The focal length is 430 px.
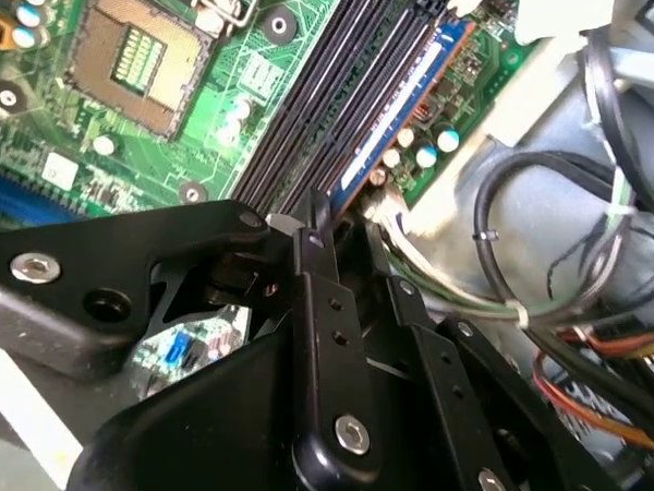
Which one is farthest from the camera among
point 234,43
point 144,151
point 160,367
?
point 160,367

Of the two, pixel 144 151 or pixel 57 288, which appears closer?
pixel 57 288

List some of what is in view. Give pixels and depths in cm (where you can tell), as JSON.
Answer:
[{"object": "ram", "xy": [390, 124], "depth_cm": 13.8}, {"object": "grey cables", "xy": [488, 206]}]

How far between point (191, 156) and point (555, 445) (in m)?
0.150

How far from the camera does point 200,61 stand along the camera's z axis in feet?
0.494

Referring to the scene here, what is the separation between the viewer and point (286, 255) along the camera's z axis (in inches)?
4.53

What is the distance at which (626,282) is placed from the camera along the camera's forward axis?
201 mm

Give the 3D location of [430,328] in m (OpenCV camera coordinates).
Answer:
(0.026, 0.021, 0.111)

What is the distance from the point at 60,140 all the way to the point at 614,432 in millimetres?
255

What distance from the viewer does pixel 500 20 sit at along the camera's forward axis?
0.145m

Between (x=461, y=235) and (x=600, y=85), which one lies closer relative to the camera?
(x=600, y=85)

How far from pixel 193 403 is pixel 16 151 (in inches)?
6.35

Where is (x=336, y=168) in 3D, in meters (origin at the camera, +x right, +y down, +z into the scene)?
(0.004, -0.030, 0.167)

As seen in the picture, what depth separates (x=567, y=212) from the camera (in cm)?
19.3

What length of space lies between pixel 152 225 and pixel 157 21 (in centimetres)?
9.4

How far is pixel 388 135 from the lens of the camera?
137 mm

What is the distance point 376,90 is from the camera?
0.153m

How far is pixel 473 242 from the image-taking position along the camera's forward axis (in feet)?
0.660
